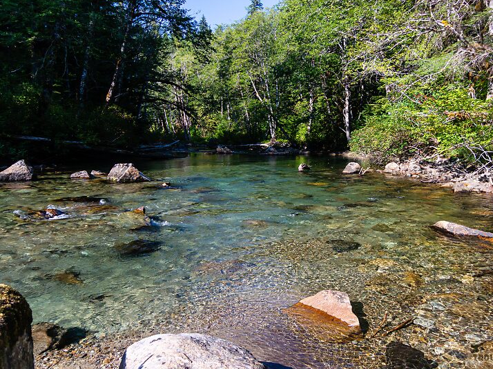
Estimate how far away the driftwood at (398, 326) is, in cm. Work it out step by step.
Edges: (382, 336), (413, 319)
True span ≈ 37.2 cm
Span in pixels = √((413 - 382)² + (336 - 319)²) = 35 px
Focal length ≈ 320 px
Distance from the camera = focal length · true span / span in pixels = 320 · 37.2 / 35 = 340.1 cm
